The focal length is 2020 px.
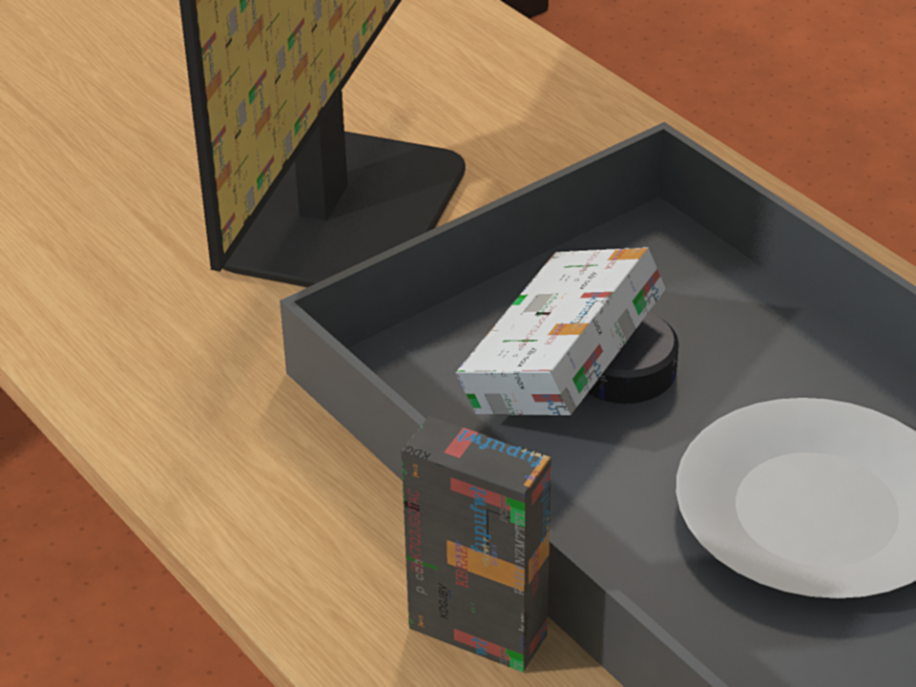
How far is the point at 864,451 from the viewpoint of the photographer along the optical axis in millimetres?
1526

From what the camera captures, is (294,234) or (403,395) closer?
(403,395)

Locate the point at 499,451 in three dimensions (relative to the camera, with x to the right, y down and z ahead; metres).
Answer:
(0.027, 0.070, 1.298)

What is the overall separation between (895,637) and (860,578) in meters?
0.050

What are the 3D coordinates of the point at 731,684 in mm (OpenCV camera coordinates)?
(185, 230, 1364)

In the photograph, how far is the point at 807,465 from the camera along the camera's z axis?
1.522 metres

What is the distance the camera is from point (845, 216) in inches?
109.81

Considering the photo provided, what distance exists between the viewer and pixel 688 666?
50.59 inches

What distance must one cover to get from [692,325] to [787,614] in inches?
12.61

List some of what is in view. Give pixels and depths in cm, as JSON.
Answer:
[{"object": "plate", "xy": [805, 496], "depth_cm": 149.6}]

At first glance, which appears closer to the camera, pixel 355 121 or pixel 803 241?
pixel 803 241

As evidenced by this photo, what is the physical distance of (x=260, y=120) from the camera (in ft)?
5.037

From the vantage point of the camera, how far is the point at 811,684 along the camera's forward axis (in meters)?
1.363

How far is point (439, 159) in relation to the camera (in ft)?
6.004

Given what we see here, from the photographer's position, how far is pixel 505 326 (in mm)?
1562

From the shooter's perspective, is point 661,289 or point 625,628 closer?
point 625,628

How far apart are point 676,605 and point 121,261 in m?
0.600

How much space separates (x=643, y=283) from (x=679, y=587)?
0.848 feet
